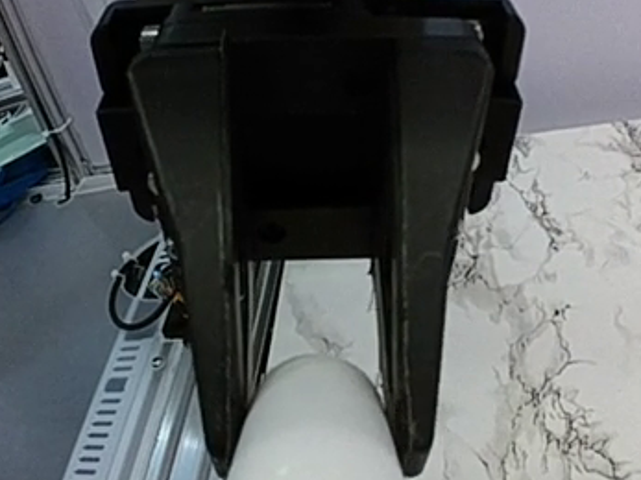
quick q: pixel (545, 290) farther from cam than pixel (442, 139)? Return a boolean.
True
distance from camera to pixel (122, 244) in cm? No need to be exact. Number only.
64
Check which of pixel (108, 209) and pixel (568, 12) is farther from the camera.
pixel (108, 209)
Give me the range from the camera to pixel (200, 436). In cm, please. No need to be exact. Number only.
43
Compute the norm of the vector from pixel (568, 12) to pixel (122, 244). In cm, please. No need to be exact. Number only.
52
